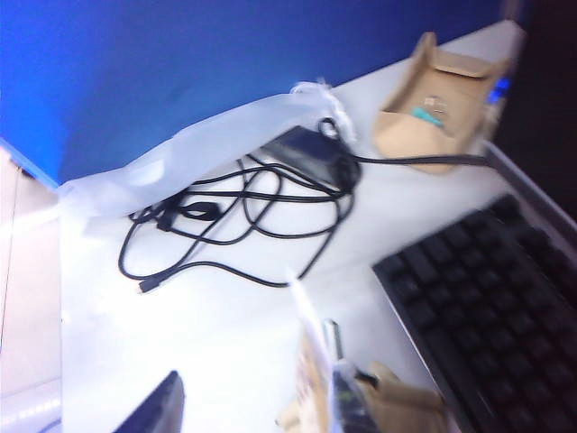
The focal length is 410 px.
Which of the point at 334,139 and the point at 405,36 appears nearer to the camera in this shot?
the point at 334,139

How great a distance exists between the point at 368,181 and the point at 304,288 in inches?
5.34

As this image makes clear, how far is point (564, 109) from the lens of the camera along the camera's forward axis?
19.3 cm

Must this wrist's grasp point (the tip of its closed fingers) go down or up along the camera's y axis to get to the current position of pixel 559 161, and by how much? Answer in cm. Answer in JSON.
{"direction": "up", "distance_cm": 6.5}

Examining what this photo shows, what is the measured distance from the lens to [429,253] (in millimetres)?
353

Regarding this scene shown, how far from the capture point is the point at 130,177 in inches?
18.87

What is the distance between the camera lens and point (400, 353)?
0.35 metres

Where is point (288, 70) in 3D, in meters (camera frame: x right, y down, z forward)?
(-0.007, -0.167, 0.476)

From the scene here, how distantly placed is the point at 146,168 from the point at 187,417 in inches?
10.84

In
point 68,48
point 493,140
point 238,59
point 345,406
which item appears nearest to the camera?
point 345,406

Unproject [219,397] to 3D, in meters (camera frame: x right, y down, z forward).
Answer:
(-0.064, 0.158, 0.357)

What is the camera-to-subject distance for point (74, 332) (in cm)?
41.5

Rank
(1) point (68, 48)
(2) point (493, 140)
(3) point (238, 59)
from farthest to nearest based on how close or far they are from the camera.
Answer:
(3) point (238, 59)
(1) point (68, 48)
(2) point (493, 140)

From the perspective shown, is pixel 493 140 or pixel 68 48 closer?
pixel 493 140

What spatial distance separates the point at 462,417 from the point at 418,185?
219 mm

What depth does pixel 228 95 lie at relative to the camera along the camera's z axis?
476 millimetres

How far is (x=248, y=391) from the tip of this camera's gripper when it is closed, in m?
0.28

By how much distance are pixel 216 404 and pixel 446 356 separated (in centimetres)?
19.5

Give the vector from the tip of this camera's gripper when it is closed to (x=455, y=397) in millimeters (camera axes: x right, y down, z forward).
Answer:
(127, 95, 204)

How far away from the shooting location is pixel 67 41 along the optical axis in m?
0.37

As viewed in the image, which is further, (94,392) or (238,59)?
(238,59)

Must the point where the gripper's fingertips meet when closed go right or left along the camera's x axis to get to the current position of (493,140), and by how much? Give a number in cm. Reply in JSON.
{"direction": "right", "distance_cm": 13.2}

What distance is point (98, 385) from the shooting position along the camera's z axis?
0.38 metres

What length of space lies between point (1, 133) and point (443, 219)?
458mm

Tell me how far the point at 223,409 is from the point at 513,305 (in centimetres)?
25.0

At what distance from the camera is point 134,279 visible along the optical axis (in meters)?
0.43

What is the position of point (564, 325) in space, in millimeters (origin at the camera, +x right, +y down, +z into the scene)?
(195, 79, 296)
